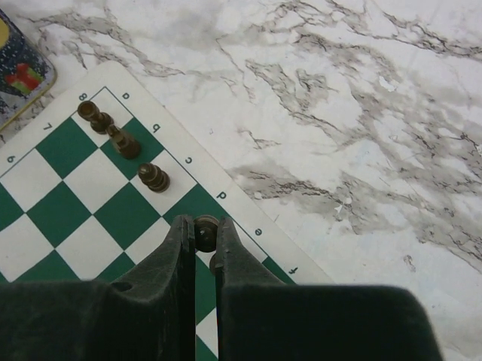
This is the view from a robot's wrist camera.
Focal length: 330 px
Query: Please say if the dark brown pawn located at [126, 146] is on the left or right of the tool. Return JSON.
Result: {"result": "left"}
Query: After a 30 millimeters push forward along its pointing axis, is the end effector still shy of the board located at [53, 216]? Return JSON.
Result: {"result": true}
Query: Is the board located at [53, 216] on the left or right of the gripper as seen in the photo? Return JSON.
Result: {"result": "left"}
